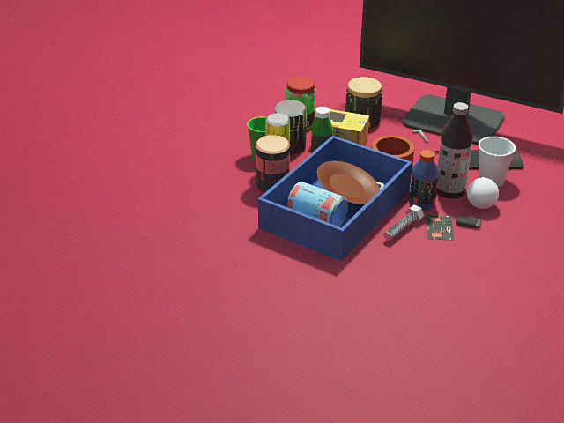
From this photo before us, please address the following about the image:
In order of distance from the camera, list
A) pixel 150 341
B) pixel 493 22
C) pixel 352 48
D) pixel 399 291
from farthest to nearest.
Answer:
1. pixel 352 48
2. pixel 493 22
3. pixel 399 291
4. pixel 150 341

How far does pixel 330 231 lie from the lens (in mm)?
1967

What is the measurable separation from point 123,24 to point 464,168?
4.002 feet

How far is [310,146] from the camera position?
234.4 centimetres

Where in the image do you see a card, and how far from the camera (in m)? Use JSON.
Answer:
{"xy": [440, 227], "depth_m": 2.084}

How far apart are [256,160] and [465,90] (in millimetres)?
574

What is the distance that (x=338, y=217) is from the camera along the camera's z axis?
205.1cm

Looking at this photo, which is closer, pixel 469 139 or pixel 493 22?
pixel 469 139

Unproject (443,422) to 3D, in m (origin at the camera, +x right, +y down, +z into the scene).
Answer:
(0.266, 0.347, 1.642)

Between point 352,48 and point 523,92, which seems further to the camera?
point 352,48

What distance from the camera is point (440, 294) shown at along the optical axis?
1908mm

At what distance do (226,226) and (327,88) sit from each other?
647 mm

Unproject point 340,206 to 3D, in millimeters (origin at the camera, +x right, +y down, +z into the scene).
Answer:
(120, -10, 2041)

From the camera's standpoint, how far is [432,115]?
8.041 feet

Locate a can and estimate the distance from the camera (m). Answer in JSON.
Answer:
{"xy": [318, 204], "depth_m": 2.035}

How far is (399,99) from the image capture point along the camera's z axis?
2.536 m

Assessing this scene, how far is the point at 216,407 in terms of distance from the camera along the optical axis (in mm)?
1666

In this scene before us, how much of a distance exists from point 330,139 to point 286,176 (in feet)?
0.593

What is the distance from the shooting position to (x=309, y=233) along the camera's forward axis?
2001mm
